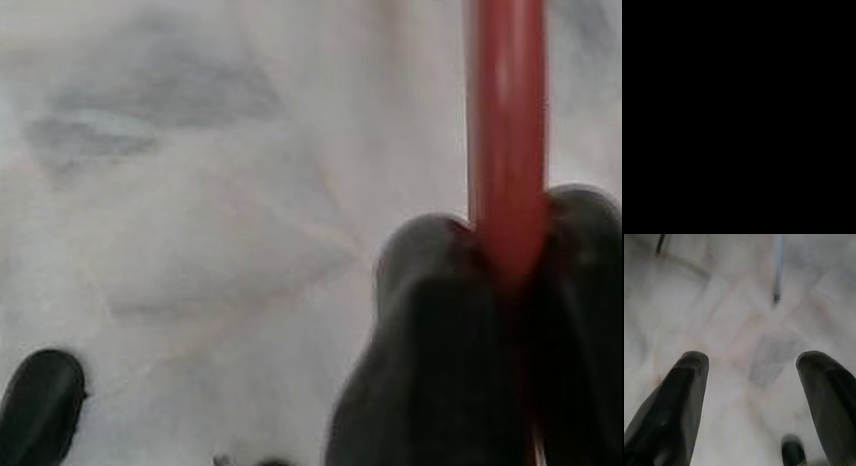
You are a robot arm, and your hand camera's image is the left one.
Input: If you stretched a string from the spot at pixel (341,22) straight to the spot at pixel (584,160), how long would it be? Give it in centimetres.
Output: About 28.0 cm
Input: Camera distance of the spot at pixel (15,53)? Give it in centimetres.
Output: About 70.7 cm
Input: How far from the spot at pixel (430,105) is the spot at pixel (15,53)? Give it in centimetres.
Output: About 41.3 cm
